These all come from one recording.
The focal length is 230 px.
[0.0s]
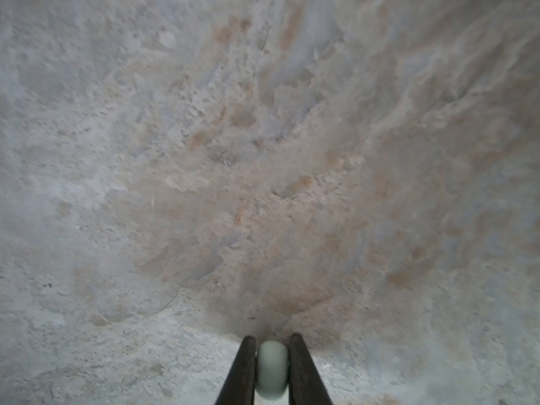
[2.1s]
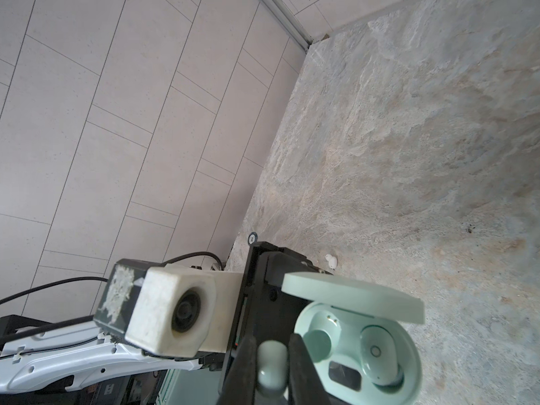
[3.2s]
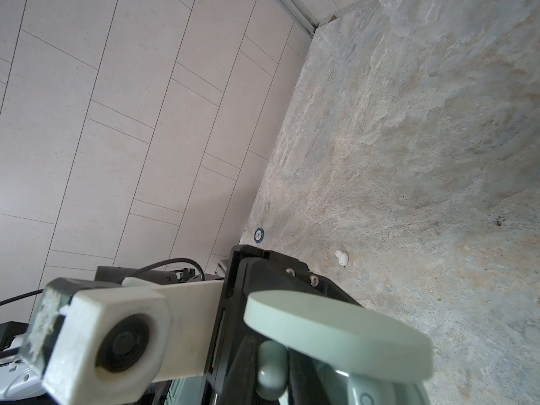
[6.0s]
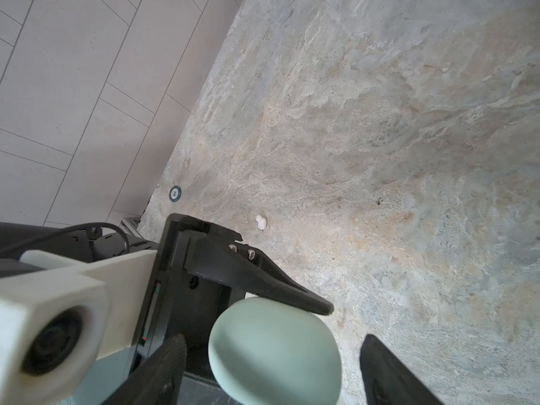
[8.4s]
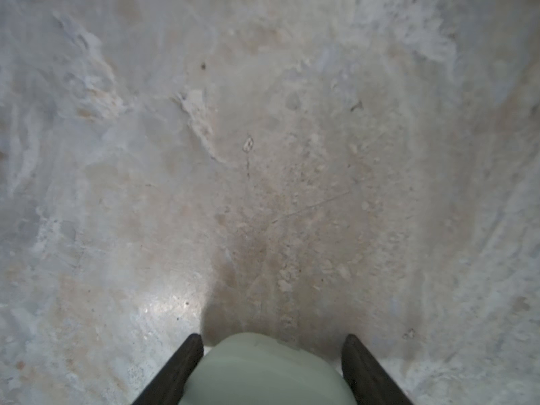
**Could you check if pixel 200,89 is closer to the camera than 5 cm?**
no

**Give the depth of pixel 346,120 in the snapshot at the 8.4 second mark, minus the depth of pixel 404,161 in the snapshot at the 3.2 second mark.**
-29.8 cm

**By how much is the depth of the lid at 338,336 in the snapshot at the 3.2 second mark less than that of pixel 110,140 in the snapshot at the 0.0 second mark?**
3.4 cm

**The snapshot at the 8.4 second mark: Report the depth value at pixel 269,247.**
around 8.8 cm

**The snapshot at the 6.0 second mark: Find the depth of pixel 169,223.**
around 13.7 cm

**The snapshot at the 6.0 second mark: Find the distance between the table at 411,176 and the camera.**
around 34.8 cm

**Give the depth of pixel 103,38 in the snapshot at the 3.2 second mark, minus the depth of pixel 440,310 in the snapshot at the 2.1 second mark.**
20.2 cm

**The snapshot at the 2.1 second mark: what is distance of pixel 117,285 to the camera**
around 10.5 cm

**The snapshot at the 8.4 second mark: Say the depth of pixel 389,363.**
around 9.3 cm

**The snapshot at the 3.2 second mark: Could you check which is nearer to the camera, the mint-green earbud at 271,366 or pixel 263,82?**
the mint-green earbud at 271,366

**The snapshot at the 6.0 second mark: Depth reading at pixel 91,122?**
around 52.9 cm

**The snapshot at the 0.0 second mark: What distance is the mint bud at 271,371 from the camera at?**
around 8.3 cm

